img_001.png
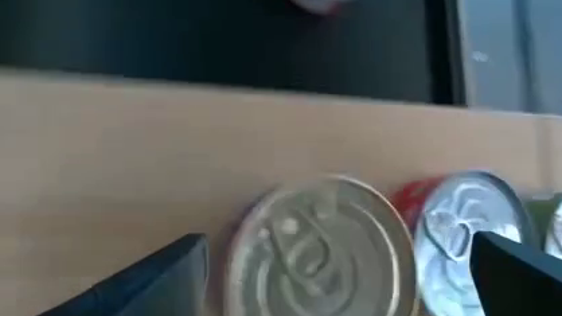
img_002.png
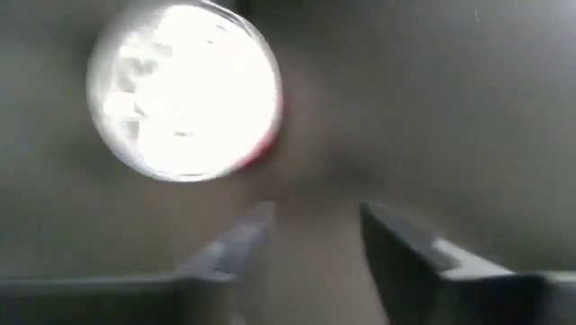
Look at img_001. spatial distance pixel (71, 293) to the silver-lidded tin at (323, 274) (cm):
9.9
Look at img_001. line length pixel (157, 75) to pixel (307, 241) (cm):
22.4
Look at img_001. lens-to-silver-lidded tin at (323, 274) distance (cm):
17.5
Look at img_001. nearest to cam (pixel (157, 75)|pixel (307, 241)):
pixel (307, 241)
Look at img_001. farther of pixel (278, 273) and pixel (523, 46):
pixel (523, 46)
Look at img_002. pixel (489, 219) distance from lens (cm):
16.9
